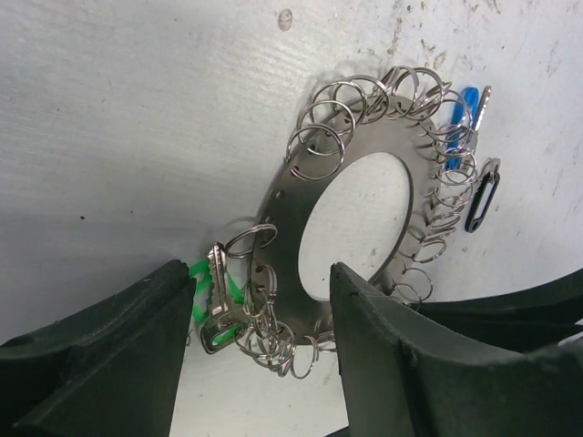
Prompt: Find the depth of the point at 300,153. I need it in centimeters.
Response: 16.3

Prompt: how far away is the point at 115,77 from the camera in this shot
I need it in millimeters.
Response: 110

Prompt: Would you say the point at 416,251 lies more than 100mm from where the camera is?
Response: yes

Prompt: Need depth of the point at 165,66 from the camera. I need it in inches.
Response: 4.6

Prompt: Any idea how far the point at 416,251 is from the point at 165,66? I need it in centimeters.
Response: 20.1

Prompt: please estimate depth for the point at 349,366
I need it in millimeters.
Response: 110

